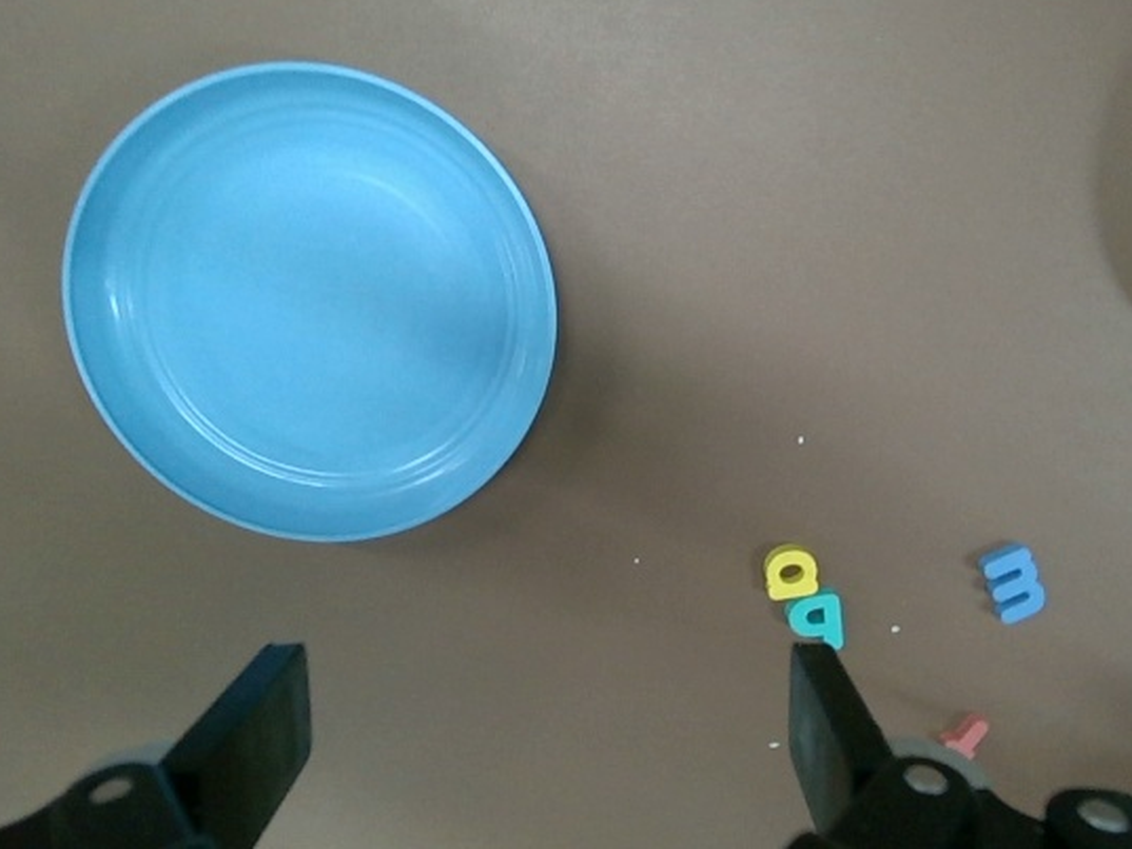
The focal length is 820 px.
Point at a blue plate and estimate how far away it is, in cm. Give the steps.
Position in the image: (178, 430)
Edges: (131, 123), (488, 479)
Apparent size = √((488 - 131)² + (479 - 123)²) = 504 px
Physical size ≈ 19.6 cm
Distance = focal length · physical size / apparent size = 820 · 19.6 / 504 = 31.9 cm
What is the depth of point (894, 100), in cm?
34.5
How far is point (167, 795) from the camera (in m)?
0.102
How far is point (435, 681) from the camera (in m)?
0.399
